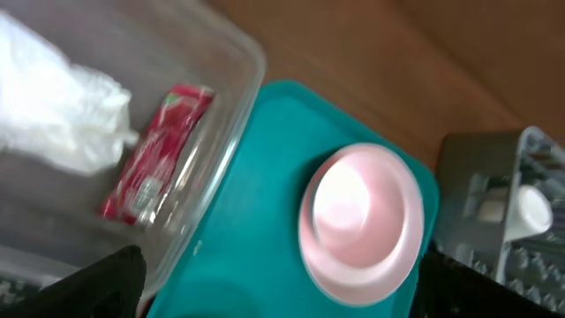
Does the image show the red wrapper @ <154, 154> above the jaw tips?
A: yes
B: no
A
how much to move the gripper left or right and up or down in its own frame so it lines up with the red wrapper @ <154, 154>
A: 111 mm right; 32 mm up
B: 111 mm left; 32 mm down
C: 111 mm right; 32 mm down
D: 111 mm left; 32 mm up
B
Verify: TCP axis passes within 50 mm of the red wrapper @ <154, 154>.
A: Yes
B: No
B
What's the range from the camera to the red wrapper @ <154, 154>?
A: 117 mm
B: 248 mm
B
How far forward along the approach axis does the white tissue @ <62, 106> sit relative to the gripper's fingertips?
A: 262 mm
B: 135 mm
B
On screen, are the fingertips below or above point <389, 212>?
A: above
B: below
B
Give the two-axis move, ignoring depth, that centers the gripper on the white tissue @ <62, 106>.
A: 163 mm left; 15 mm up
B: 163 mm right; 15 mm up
A
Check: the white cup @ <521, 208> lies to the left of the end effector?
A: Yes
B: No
B
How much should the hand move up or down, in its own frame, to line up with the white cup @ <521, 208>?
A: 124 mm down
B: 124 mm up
A
